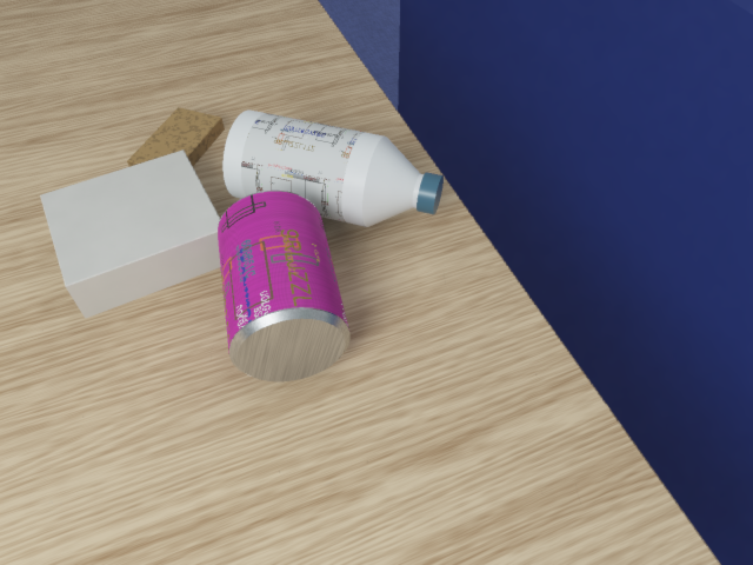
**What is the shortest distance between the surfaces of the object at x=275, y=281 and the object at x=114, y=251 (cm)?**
0.4 cm

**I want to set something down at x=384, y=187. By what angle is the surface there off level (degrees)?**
60°

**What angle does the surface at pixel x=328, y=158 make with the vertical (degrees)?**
59°

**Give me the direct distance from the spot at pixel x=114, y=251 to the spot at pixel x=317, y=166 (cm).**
15.3 cm

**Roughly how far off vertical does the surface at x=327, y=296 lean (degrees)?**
42°

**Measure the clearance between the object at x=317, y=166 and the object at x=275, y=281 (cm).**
1.7 cm

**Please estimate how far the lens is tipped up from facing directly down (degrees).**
39°

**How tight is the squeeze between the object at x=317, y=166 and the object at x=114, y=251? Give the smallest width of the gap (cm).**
1.6 cm

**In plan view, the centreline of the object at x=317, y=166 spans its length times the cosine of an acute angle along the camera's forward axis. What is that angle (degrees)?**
72°

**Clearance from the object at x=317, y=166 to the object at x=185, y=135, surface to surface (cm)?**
5.9 cm

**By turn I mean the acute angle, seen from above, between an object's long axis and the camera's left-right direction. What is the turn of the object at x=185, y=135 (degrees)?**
70°

